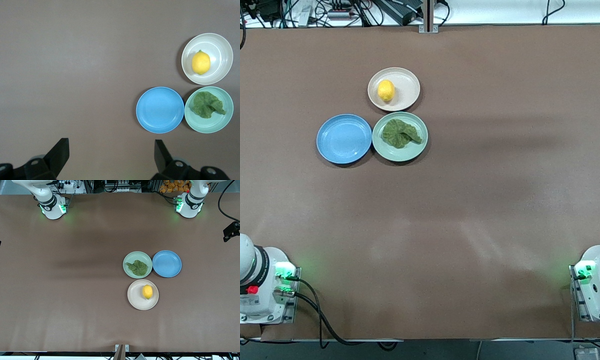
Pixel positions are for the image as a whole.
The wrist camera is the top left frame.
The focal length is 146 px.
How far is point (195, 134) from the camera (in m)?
0.626
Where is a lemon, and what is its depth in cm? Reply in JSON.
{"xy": [201, 62], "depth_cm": 52.6}
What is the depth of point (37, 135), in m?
0.654
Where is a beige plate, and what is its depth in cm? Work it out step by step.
Pixel: (222, 44)
Opposite edges: (207, 33), (207, 84)
Span in pixels = 84 - 33 = 51 px
True span ≈ 19.8 cm
Depth = focal length · true span / span in pixels = 146 · 19.8 / 51 = 56.7 cm
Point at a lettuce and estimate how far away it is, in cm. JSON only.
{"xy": [207, 103], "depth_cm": 59.9}
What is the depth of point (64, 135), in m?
0.650
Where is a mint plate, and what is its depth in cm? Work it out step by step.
Pixel: (206, 127)
Opposite edges: (209, 86), (209, 133)
Span in pixels = 133 - 86 = 47 px
True span ≈ 19.7 cm
Depth = focal length · true span / span in pixels = 146 · 19.7 / 47 = 61.2 cm
